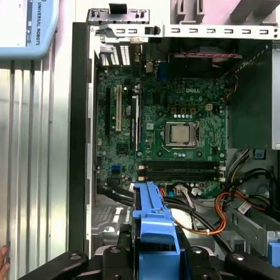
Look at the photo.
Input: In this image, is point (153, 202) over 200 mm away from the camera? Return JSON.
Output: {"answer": false}
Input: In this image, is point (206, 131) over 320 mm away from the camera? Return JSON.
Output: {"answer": true}
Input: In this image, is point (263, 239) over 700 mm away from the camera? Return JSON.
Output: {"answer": false}
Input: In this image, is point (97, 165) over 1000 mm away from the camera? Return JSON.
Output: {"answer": false}
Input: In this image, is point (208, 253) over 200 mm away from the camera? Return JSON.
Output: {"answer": false}
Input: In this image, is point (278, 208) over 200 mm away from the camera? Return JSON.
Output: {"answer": true}
